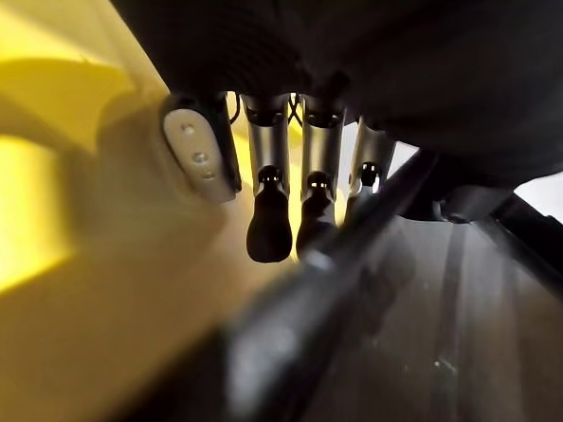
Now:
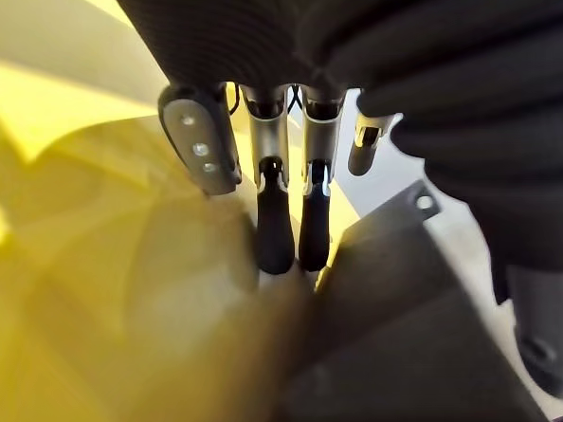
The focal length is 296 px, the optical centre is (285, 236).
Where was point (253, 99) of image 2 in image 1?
on the gripper
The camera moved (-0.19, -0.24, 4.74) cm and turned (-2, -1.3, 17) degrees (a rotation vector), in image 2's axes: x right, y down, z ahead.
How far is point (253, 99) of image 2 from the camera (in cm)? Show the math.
Same point in image 1: it moves with the camera, so can't triangulate
Estimated depth ≈ 10.1 cm
